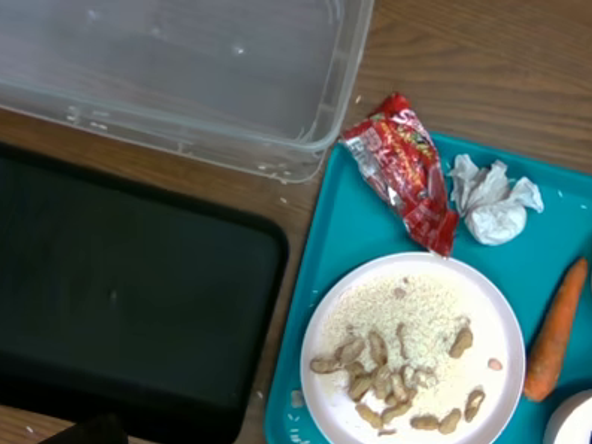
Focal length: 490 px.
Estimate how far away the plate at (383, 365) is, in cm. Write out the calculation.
Actual span ≈ 18.5 cm
Edges: (301, 365), (524, 365)
Span in the image = 524 - 301 = 223 px
Depth = focal length · actual span / span in the image = 490 · 18.5 / 223 = 40.7 cm
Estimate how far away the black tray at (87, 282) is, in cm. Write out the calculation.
Actual span ≈ 20.0 cm
Edges: (49, 414), (116, 177)
Span in the image = √((116 - 49)² + (414 - 177)²) = 246 px
Depth = focal length · actual span / span in the image = 490 · 20.0 / 246 = 39.8 cm
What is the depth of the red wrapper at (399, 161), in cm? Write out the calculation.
Actual span ≈ 12.2 cm
Edges: (370, 115), (452, 245)
Span in the image = √((452 - 370)² + (245 - 115)²) = 154 px
Depth = focal length · actual span / span in the image = 490 · 12.2 / 154 = 38.8 cm
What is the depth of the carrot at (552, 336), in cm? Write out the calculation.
Actual span ≈ 11.8 cm
Edges: (535, 399), (572, 266)
Span in the image = √((572 - 535)² + (399 - 266)²) = 138 px
Depth = focal length · actual span / span in the image = 490 · 11.8 / 138 = 41.9 cm
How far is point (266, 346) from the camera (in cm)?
40.6
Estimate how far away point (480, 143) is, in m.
0.423
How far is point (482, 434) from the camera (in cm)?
40.8
